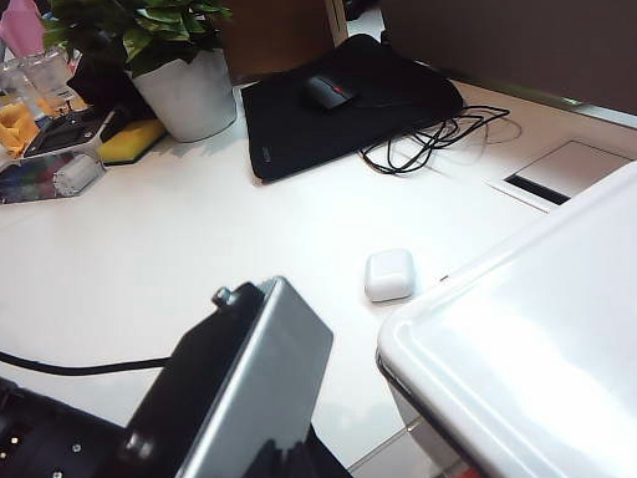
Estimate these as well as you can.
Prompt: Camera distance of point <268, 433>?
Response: About 0.121 metres

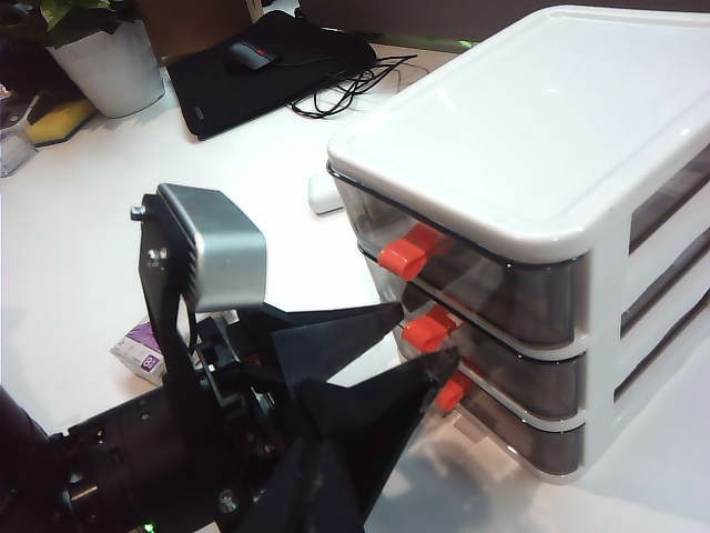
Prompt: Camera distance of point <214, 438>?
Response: About 0.182 metres

